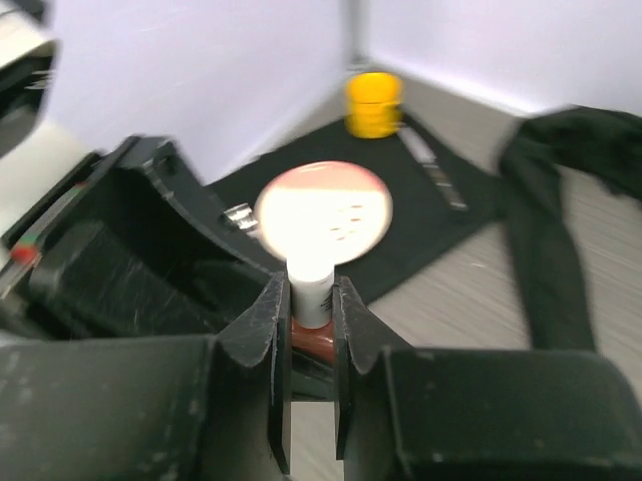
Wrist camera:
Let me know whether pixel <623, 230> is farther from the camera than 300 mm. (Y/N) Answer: Y
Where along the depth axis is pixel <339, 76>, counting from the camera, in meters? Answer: 0.850 m
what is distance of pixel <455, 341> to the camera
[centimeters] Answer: 50.9 cm
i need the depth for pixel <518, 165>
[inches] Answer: 22.9 in
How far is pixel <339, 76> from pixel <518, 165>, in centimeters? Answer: 44.3 cm
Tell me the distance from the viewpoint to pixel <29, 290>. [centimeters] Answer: 10.7 cm
